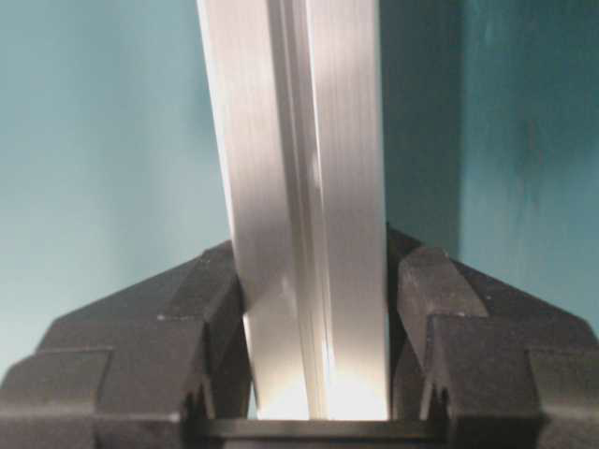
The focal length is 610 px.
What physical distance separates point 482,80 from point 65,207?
0.139m

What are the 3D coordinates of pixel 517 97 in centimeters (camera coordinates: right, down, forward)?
(6.5, -4.0, 17.9)

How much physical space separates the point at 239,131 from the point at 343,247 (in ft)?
0.100

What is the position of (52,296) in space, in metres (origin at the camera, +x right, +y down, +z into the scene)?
(-0.087, 0.023, 0.218)

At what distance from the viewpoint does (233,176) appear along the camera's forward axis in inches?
4.63

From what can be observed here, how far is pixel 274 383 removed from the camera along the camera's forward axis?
0.133 meters

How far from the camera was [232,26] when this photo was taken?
0.108 m

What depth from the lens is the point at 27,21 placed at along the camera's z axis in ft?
0.583

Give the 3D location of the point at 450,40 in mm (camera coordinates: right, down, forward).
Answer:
(44, -55, 174)

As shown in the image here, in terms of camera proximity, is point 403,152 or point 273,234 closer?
point 273,234

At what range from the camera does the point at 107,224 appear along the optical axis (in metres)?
0.204

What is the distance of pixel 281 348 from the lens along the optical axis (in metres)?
0.130

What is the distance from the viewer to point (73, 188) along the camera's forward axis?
200 millimetres

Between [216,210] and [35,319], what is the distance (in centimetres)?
8.3

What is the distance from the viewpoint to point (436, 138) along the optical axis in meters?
0.186

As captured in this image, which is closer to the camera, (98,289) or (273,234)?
(273,234)

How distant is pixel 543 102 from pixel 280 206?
0.102 metres

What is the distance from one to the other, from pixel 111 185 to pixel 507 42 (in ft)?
0.423

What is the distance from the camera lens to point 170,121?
0.188 meters

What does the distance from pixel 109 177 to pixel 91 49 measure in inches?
1.59
